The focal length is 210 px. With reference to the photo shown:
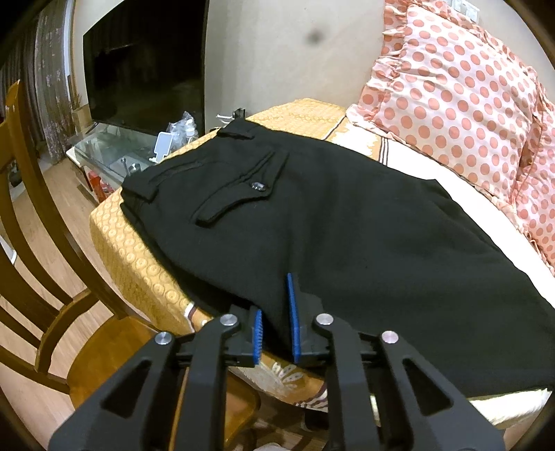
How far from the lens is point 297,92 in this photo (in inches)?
21.87

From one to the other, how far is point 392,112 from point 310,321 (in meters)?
0.465

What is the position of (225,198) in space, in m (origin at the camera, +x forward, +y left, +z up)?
(0.142, 0.035, 0.020)

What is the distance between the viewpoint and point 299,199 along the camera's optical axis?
0.557ft

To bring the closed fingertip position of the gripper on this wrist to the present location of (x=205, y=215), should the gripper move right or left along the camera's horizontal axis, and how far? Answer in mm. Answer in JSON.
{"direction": "left", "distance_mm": 45}

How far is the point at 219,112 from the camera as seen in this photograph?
710mm

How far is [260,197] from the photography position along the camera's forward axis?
0.519 ft

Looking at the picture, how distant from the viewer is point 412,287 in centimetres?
12.7

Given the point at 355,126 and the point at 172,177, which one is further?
the point at 355,126

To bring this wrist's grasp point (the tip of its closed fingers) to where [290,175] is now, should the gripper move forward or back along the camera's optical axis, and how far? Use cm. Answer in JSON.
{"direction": "forward", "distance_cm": 5.8}

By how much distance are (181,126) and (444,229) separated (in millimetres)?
665

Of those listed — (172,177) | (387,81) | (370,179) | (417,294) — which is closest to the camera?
(417,294)

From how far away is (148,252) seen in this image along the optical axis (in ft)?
0.467

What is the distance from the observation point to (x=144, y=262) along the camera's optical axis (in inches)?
5.37

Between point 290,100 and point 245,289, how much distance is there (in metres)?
0.644

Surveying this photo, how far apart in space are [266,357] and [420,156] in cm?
45.5

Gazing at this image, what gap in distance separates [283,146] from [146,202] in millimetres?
149

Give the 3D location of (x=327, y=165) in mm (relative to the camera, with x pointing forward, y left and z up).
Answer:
(203, -50, 62)

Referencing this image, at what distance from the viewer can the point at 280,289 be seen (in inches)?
4.31

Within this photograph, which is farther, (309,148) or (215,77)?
(215,77)

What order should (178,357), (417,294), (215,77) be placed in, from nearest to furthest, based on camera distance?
(178,357), (417,294), (215,77)

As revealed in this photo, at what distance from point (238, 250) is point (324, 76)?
1.958ft

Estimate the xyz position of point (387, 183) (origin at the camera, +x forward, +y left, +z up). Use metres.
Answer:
(0.202, -0.117, 0.048)

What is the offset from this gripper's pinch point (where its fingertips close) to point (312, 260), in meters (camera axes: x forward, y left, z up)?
(0.007, -0.023, 0.014)

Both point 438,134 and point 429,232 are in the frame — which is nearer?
point 429,232

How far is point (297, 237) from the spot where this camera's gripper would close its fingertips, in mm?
34

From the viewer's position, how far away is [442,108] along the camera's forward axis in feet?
0.952
